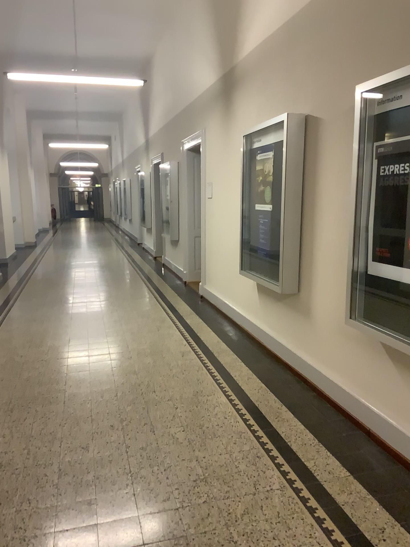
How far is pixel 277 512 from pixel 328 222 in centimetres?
203

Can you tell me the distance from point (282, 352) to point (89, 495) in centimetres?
236

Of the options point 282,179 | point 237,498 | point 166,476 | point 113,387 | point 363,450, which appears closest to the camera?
point 237,498

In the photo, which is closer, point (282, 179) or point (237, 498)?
point (237, 498)

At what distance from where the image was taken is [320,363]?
11.8ft

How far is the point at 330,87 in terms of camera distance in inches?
129

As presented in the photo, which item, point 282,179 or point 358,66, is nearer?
point 358,66

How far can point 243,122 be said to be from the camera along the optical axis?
4844mm

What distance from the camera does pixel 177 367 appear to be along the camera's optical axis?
4129 millimetres

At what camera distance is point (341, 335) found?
3.32 m

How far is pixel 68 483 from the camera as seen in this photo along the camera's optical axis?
2.49 m

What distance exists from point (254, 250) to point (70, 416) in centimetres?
235

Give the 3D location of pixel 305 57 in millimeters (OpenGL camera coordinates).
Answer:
(812, 1682, -3637)

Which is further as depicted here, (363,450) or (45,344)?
(45,344)

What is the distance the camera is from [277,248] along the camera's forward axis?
408cm

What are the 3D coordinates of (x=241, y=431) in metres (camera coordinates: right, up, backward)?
(0.25, -1.09, -3.02)

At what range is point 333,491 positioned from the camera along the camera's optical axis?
2387 millimetres

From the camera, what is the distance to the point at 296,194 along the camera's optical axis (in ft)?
12.3

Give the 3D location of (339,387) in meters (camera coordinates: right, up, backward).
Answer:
(0.99, -0.87, -3.30)

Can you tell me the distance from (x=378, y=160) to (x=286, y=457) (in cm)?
186

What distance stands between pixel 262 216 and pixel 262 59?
61.2 inches

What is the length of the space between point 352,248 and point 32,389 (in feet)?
8.90

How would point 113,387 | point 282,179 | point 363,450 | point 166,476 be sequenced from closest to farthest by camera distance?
point 166,476
point 363,450
point 113,387
point 282,179
